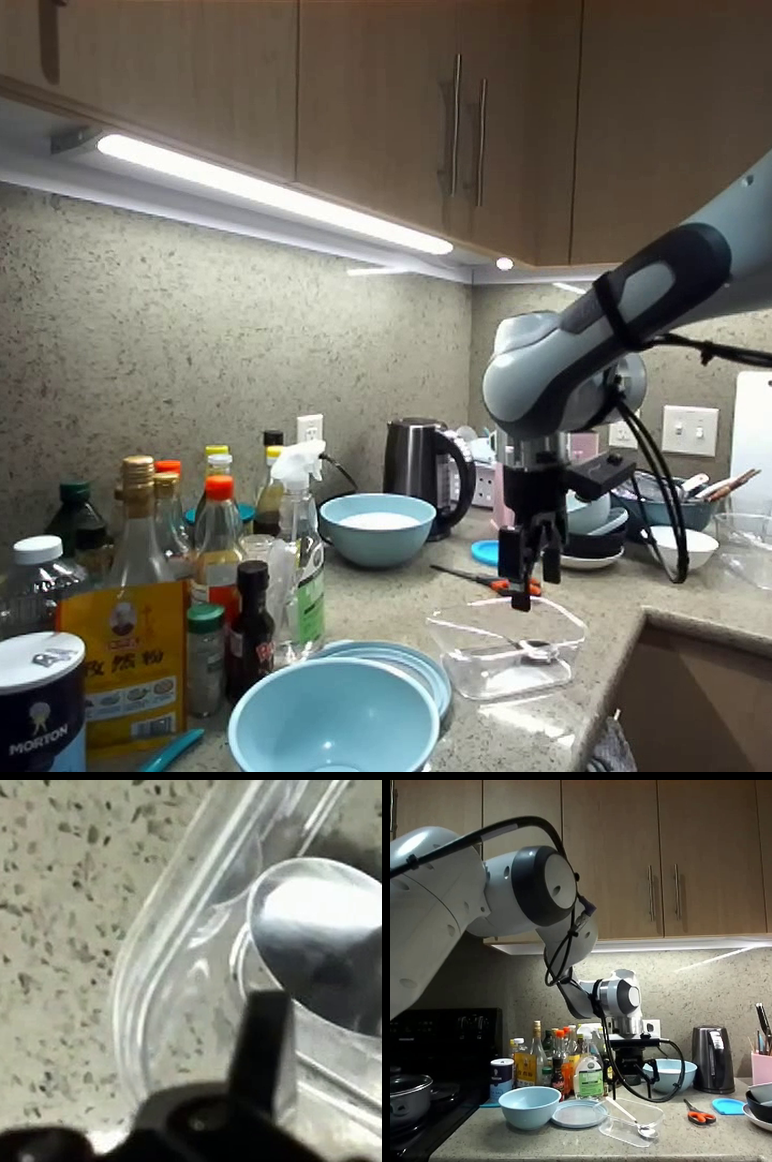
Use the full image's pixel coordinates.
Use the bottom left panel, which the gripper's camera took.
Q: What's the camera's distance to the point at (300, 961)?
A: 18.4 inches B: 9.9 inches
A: B
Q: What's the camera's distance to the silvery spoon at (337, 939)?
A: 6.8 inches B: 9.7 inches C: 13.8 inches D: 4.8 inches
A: B
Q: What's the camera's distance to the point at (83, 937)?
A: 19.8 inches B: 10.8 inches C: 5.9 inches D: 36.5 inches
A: B
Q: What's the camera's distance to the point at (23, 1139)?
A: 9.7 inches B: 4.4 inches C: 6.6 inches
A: B
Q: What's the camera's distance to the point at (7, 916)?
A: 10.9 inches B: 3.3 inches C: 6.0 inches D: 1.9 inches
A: A
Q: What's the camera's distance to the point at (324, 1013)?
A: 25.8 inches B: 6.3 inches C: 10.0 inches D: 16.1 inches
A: C
